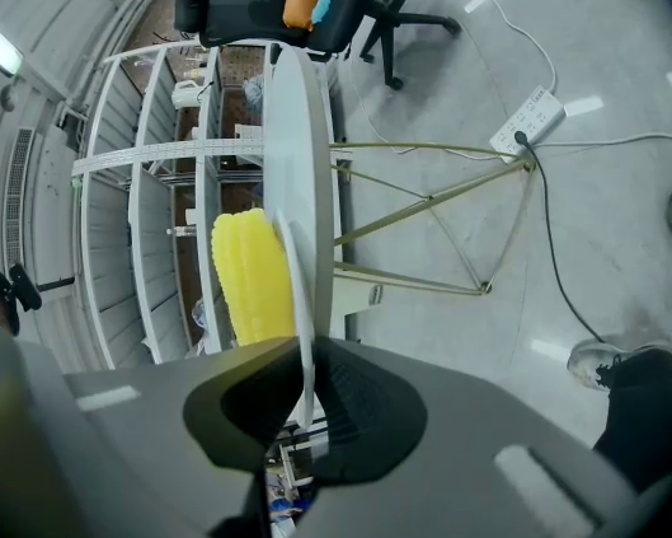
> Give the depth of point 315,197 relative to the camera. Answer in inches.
Close to 3.2 inches.
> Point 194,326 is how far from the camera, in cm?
It's about 147.9 centimeters away.
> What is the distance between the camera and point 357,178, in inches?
About 45.1 inches from the camera.
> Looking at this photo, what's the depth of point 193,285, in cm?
Around 143.6 centimeters.
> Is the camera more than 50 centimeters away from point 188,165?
Yes
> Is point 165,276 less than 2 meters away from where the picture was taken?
Yes
